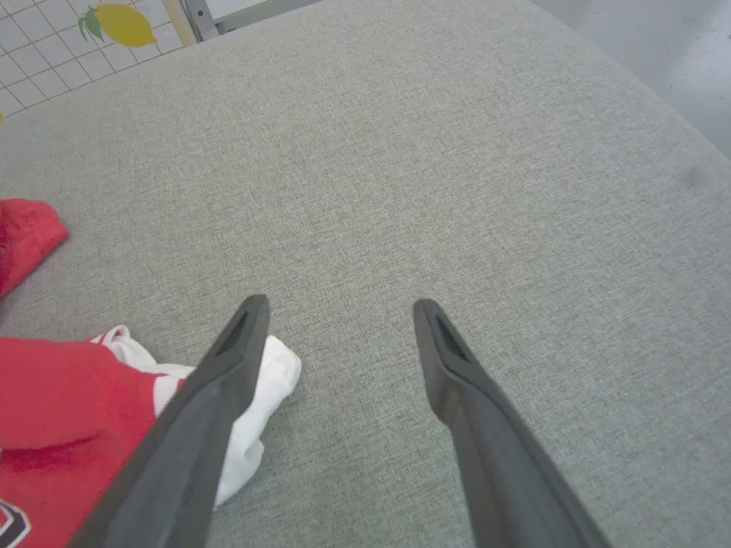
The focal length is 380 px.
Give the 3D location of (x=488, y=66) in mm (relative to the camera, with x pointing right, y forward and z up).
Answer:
(85, 266, 143)

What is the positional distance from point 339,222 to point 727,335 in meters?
0.181

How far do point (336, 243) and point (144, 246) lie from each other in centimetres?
10.7

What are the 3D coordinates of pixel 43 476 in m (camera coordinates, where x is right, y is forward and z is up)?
(-0.125, 0.131, -0.079)

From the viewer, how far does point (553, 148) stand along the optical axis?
0.741 feet

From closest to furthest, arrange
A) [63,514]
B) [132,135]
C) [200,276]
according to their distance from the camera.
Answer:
1. [63,514]
2. [200,276]
3. [132,135]

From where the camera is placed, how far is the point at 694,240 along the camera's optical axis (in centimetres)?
19.5

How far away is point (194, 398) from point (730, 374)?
207 millimetres

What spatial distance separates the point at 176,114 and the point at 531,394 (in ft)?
0.905

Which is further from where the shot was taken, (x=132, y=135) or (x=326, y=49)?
(x=326, y=49)

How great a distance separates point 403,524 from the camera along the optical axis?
141 mm

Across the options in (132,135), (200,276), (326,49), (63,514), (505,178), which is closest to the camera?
(63,514)

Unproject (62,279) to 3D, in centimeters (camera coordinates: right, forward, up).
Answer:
(-16.6, 18.9, -0.3)

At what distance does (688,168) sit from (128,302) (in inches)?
12.12

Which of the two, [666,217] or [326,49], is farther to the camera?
[326,49]

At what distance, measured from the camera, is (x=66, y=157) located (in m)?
0.240

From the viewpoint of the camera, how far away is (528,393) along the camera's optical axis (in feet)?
0.534

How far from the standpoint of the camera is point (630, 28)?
2.779ft

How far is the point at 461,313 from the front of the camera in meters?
0.179

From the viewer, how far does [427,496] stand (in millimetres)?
145

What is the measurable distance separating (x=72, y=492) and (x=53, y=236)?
14.1 centimetres

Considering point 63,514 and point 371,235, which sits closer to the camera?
point 63,514

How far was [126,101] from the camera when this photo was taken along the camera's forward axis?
27.2 centimetres
